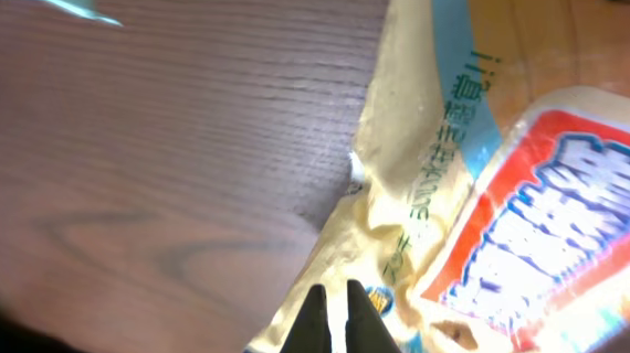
Range to the surface at (x=56, y=74) in meters?
roughly 0.179 m
what depth is the surface at (x=555, y=194) at
Answer in meters.
roughly 0.117 m
Find the distance between the surface at (x=377, y=341) and the camera. Answer in meters.
roughly 0.063 m
Compute the depth of the surface at (x=521, y=224) in camera coordinates. Answer in meters.
roughly 0.123 m
What's the camera depth reading for the surface at (x=32, y=70) in meters?
roughly 0.183 m
Based on this photo, what's the distance between the surface at (x=111, y=139) and the surface at (x=32, y=70) in meters?
roughly 0.049 m
Q: distance between the surface at (x=56, y=74) and the surface at (x=190, y=256) in meters?
roughly 0.120 m
